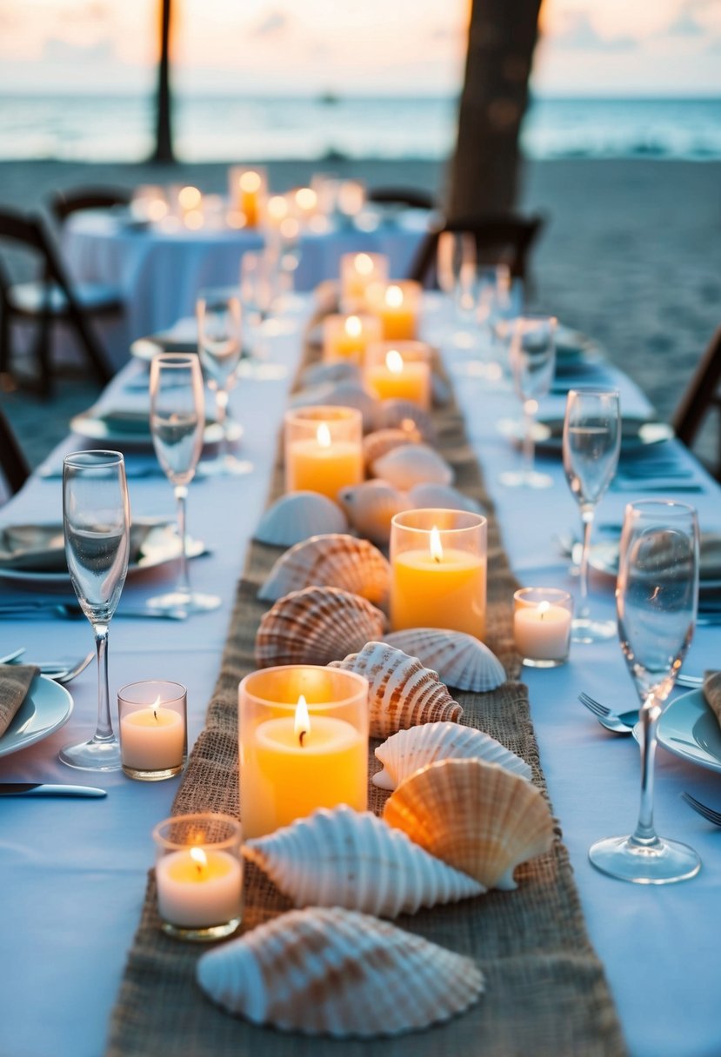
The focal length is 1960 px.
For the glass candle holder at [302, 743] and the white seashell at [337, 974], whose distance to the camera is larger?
The glass candle holder
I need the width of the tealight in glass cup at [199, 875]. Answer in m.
0.046 meters
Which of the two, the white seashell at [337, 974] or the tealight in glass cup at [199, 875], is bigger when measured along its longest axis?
The white seashell
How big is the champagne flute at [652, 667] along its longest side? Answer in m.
0.212 meters
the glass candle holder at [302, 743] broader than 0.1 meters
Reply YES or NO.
NO
